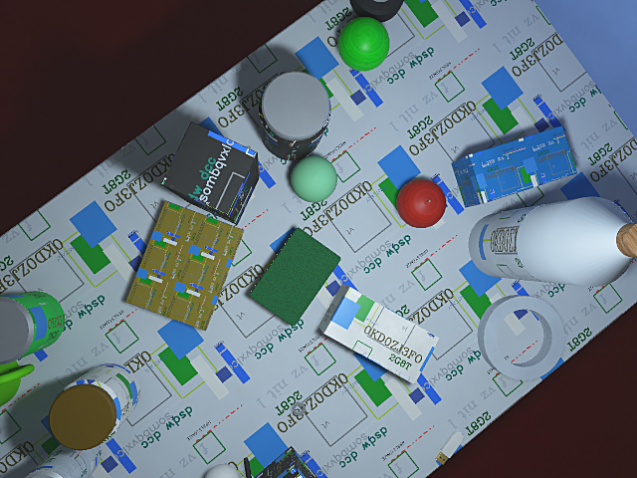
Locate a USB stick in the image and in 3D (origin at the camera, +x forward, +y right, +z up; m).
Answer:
(450,446), at (0.792, 0.175, -0.275)

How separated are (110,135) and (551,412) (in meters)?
1.295

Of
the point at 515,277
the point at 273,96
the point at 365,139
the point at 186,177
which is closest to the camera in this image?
the point at 186,177

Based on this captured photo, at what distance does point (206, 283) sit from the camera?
0.757 metres

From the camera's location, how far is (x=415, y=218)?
29.68 inches

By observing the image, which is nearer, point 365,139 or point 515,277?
point 515,277

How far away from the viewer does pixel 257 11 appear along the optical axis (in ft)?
4.854

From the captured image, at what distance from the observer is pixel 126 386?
0.708m

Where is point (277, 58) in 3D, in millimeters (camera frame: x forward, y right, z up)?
(793, -55, 239)

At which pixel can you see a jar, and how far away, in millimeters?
(94, 406), 639 millimeters

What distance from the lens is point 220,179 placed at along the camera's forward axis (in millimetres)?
584

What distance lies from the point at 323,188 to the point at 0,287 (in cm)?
42.6

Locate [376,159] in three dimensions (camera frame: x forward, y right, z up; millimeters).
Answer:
(802, 78, 106)

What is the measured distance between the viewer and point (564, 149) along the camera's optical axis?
74.9 cm

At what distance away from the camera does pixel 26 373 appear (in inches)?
27.12

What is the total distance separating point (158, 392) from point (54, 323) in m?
0.156

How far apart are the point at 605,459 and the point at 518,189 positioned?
1.118 m

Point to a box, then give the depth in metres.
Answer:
(378, 334), 0.721 metres

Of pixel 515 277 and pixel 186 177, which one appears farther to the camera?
pixel 515 277

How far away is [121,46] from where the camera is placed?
144.8cm
